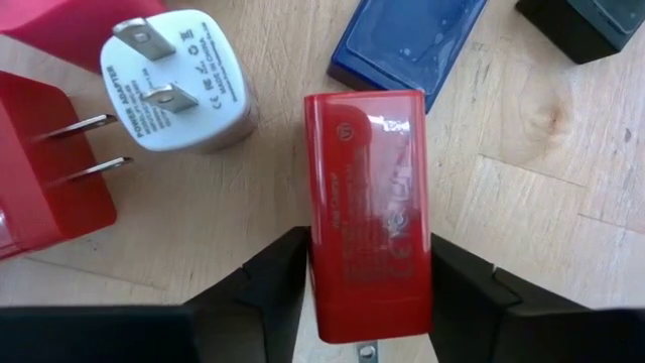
What is the distance between the camera and the red charger seen at [370, 206]? In mm, please. Return JSON.
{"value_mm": 76}
Quick one: depth of point [179, 46]? In mm, please. Return JSON.
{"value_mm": 75}
Using depth, how far is point [179, 46] from point [346, 105]? In mm, please. Return JSON.
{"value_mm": 41}
distance from the red charger seen at [370, 206] to point [398, 254]? In mm, please. Return JSON.
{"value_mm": 13}
Which sits closer to the camera, point [438, 255] or point [576, 63], in this frame? Return JSON.
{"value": "point [438, 255]"}
I need to know if point [200, 296] is closer than 34 mm to the camera. Return JSON.
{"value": false}
Work out how far point [424, 320] is from the camera's viewpoint. In mm, please. Return JSON.
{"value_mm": 77}
